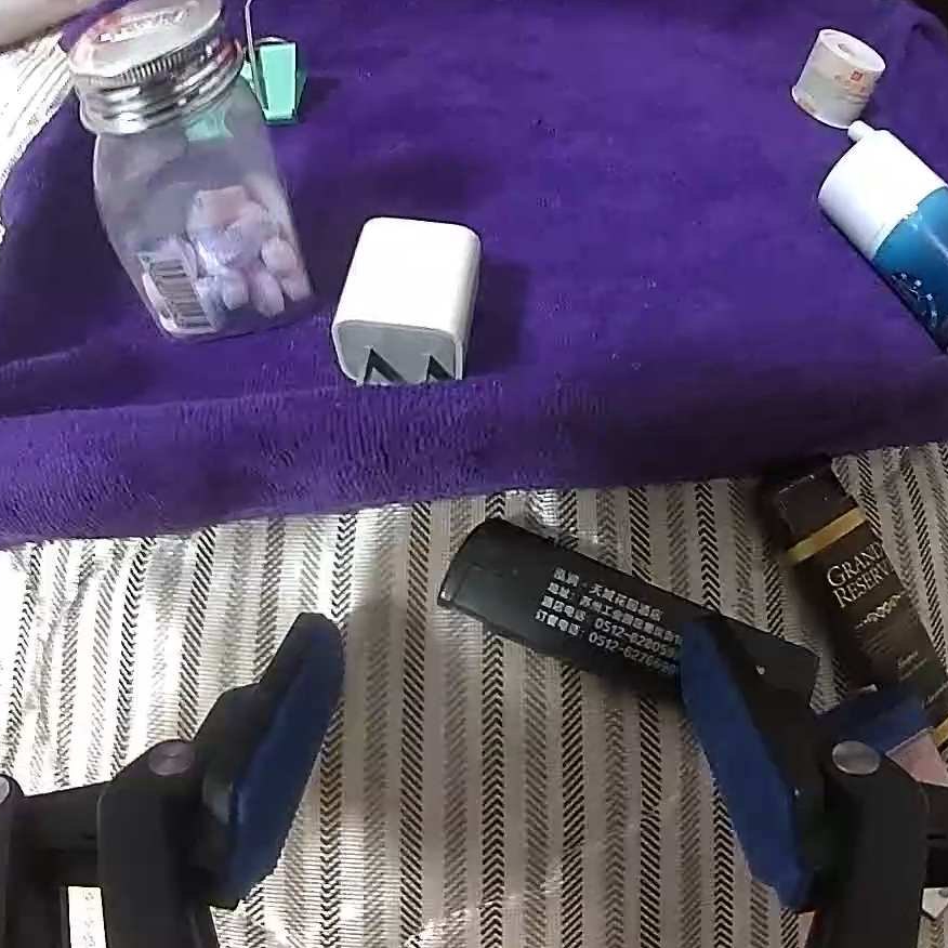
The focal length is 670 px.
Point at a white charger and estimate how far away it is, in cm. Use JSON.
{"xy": [402, 323], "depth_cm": 12.7}
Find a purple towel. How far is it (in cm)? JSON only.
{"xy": [588, 102], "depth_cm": 20.1}
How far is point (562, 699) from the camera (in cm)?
12.7
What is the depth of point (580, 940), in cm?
10.5
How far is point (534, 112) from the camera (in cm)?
19.5
